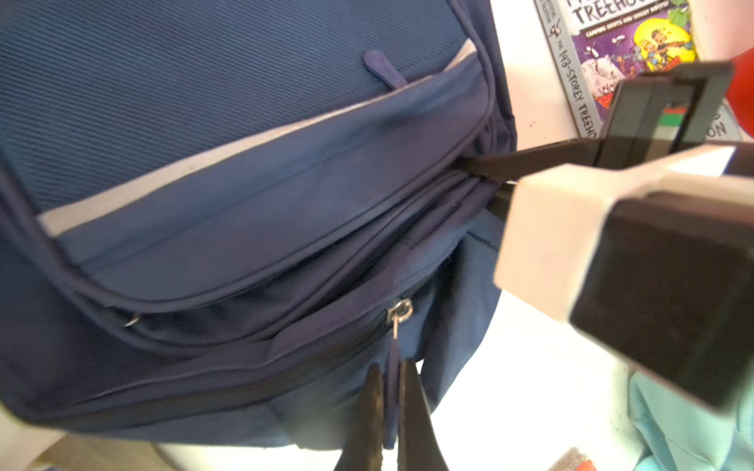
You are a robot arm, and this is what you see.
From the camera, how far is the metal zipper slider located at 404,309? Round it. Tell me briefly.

Approximately 5 in.

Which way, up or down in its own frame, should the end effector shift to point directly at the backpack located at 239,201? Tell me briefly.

Shift up.

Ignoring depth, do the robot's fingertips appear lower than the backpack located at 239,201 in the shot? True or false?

True.

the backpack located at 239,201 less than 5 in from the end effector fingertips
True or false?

true

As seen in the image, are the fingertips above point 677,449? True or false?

True.

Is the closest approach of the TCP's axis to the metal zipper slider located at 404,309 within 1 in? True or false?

true

